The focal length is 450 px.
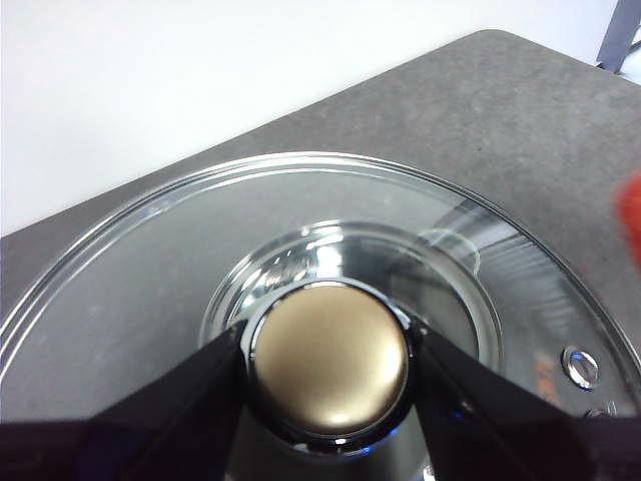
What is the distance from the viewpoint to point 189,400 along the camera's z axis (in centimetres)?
8.6

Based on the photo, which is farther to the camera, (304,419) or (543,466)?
(304,419)

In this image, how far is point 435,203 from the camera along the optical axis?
8.34 inches

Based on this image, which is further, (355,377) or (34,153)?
(34,153)

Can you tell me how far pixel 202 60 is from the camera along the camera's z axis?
0.690 meters

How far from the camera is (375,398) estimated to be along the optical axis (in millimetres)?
97

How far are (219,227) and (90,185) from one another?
0.595 meters

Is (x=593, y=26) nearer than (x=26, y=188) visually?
No

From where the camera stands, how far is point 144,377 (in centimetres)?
17.2

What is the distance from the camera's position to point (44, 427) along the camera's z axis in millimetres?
56

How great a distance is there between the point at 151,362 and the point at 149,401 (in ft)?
0.317

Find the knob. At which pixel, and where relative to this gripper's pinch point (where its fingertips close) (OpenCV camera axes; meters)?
(333, 360), offset (0.001, 0.000, -0.031)

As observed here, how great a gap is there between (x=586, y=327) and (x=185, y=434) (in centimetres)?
15.4

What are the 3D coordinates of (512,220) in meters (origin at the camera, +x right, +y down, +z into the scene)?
(0.082, -0.009, 0.202)

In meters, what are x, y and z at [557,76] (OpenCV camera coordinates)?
(0.426, -0.306, 0.850)

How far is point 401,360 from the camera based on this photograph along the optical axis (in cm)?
10.4

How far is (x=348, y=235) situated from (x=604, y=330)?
10.6cm

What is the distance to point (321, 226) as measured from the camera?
20.6 centimetres
